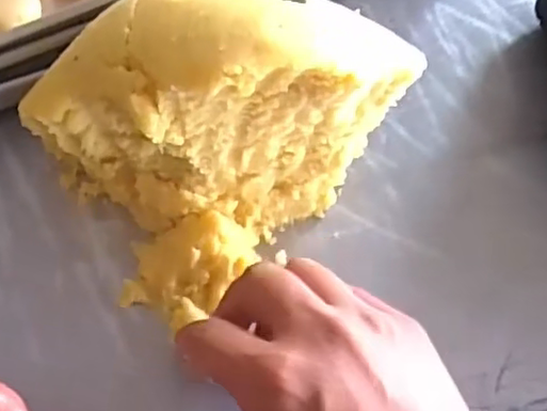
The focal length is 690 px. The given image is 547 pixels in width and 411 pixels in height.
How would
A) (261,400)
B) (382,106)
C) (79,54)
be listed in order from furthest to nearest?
(382,106)
(79,54)
(261,400)

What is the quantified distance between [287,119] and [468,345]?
0.500 feet

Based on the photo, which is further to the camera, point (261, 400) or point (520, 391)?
point (520, 391)

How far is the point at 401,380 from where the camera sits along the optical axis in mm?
268

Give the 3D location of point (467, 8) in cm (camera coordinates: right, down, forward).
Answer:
(11.7, -12.0, 43.5)

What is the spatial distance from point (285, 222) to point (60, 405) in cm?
14.7

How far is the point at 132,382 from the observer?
0.334 m

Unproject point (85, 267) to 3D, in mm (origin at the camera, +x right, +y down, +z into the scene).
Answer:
(-98, 32, 352)

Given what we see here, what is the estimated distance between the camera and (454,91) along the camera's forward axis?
0.420 m

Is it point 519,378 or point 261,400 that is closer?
point 261,400

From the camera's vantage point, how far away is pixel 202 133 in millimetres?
292

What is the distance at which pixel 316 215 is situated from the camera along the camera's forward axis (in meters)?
0.373

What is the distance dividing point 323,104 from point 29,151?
0.178 meters

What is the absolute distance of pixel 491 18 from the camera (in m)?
0.433

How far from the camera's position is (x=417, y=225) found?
0.380 m

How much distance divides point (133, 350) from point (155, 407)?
29 mm

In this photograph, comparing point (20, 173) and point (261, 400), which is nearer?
point (261, 400)

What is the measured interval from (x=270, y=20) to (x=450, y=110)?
0.589 feet

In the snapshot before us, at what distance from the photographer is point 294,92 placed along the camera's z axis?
0.911 ft

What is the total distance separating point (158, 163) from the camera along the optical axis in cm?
33.7

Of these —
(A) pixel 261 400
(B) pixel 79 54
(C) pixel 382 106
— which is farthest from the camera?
(C) pixel 382 106

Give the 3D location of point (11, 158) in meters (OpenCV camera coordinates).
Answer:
(-0.145, -0.026, 0.369)

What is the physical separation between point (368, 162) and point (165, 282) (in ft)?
0.437
